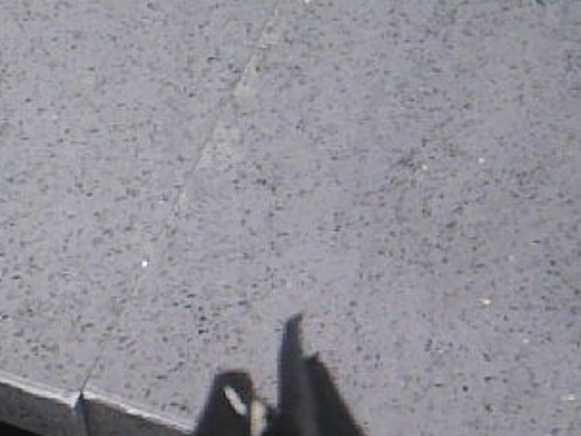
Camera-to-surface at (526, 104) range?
approx. 430 mm
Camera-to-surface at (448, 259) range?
approx. 375 mm
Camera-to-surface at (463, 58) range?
approx. 444 mm
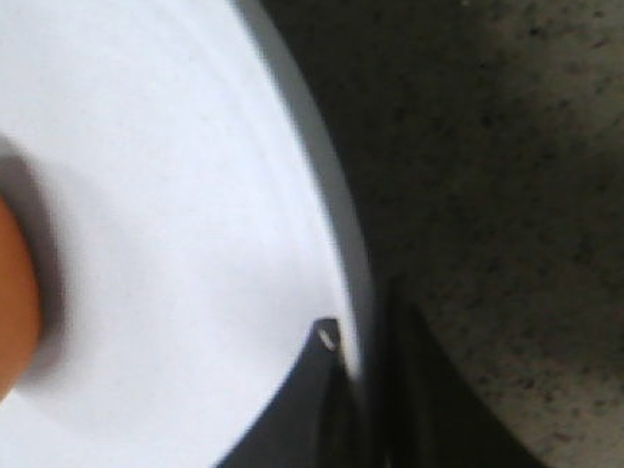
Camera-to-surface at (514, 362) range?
approx. 179 mm
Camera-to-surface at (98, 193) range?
approx. 166 mm
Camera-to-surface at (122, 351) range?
approx. 174 mm
